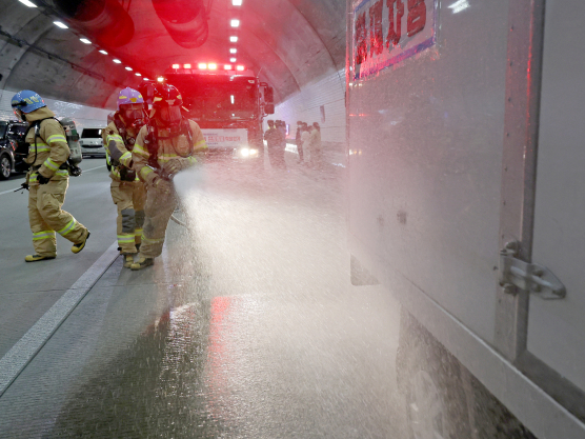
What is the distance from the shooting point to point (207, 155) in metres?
13.7

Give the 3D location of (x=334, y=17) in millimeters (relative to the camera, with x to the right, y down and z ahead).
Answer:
(1485, -7229, 18757)

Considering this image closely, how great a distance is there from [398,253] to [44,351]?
267 cm

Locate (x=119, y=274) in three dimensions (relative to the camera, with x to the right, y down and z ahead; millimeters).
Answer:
(-1864, 589, 5611)

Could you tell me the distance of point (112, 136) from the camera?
586cm

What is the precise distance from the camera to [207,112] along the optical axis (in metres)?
12.7

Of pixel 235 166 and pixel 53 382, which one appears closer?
pixel 53 382

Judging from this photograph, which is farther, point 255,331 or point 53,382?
point 255,331

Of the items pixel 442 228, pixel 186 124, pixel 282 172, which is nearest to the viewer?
pixel 442 228

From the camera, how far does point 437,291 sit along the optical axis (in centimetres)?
177

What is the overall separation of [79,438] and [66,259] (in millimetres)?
4255

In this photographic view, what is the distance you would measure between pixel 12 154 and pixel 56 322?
50.4ft

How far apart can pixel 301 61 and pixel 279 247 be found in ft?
68.0

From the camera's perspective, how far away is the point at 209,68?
12.6m

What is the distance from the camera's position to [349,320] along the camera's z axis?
3954 mm

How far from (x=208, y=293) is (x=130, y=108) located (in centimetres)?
255

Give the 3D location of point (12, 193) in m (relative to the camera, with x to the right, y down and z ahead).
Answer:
(-7.10, -0.67, 13.15)

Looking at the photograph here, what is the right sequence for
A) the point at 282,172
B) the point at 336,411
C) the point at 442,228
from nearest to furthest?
the point at 442,228 < the point at 336,411 < the point at 282,172

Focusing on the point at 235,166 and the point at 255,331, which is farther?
the point at 235,166

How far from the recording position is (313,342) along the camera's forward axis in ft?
11.7

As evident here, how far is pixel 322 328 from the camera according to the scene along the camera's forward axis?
3.79 meters

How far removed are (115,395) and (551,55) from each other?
8.84ft

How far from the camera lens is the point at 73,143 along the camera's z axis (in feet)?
21.0
